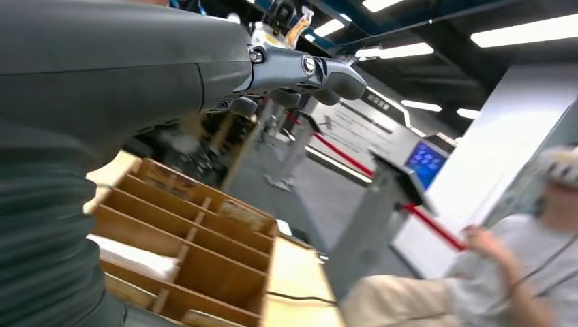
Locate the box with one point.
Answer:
(198,248)

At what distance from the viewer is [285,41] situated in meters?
1.670

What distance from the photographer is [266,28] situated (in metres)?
1.606

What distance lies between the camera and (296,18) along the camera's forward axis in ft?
5.481
